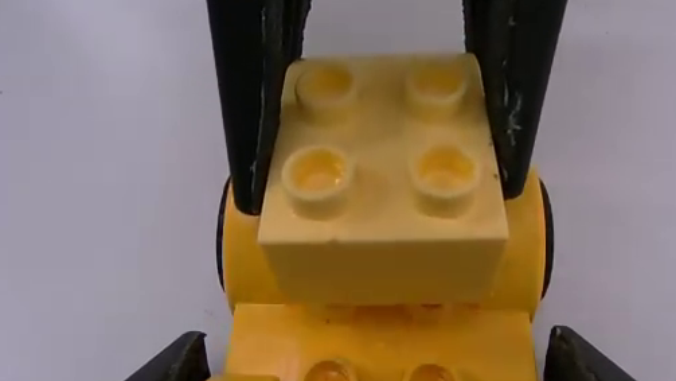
(1) Operator here: in the gripper camera, should I jog up or down to aim at the yellow block @ <383, 214>? Answer in a sentence.
Solution: In the gripper's camera frame, the direction toward the yellow block @ <383, 214> is up.
(2) Please tell me the depth of the yellow block @ <383, 214> as seen from the camera. Measure in millimetres. Answer in a sentence.
Solution: The depth at the yellow block @ <383, 214> is 71 mm.
